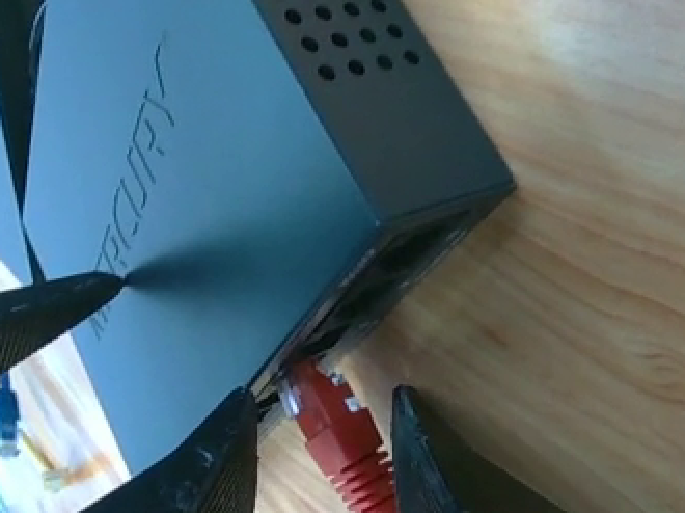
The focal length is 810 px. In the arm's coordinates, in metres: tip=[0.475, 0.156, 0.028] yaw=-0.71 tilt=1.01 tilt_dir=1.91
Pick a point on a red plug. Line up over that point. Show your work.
Red plug: pixel (339, 430)
Spot straight below the gripper: (327, 401)
Gap right in the image ~ 0.006 m
Gap up in the image ~ -0.003 m
Image right, in the arm's axes = (cos(yaw), sin(yaw)) = (cos(-0.71), sin(-0.71)) = (0.758, -0.652)
Image up, in the arm's axes = (-sin(yaw), cos(yaw)) = (0.652, 0.758)
Move = gap right * image right + gap up * image up = 0.006 * (0.758, -0.652) + (-0.003) * (0.652, 0.758) = (0.003, -0.006) m
New position = tip + move = (0.475, 0.156) + (0.003, -0.006) = (0.478, 0.150) m
Length of the move = sqrt(0.003**2 + (-0.006)**2) = 0.007 m
Lined up before moving (within 0.02 m)? 0.007 < 0.02, so yes
